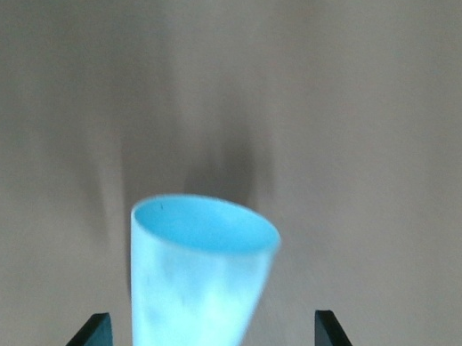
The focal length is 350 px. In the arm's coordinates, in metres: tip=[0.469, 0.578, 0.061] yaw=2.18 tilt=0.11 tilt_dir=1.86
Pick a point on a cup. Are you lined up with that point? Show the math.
Cup: at (222, 270)
Spot straight below the gripper: (213, 314)
Offset right in the picture ≈ 0.005 m
Offset up in the picture ≈ 0.022 m
Picture right, in the arm's axes = (cos(yaw), sin(yaw)) = (cos(2.18), sin(2.18)) = (-0.572, 0.820)
Picture up, in the arm's axes = (-sin(yaw), cos(yaw)) = (-0.820, -0.572)
Move = offset right × picture right + offset up × picture up = 0.005 × (-0.572, 0.820) + 0.022 × (-0.820, -0.572) = (-0.021, -0.008) m
New position = tip + move = (0.469, 0.578) + (-0.021, -0.008) = (0.448, 0.570) m
Distance to move = √((-0.021)² + (-0.008)²) = 0.022 m
Lined up (within 0.02 m)? 0.022 ≥ 0.02, so no
